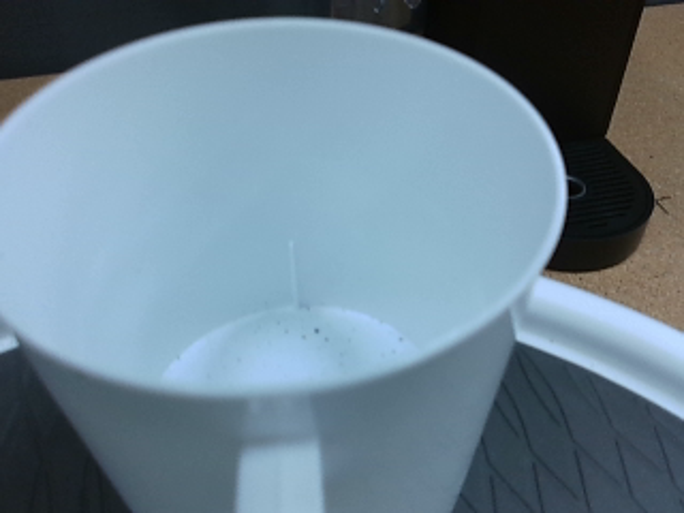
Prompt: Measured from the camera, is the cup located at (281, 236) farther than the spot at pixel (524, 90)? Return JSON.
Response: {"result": false}

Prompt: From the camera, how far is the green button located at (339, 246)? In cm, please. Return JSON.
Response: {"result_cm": null}

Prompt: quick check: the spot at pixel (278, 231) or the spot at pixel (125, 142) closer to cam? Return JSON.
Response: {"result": "spot at pixel (125, 142)"}

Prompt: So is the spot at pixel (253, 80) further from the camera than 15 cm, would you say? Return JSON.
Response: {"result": false}

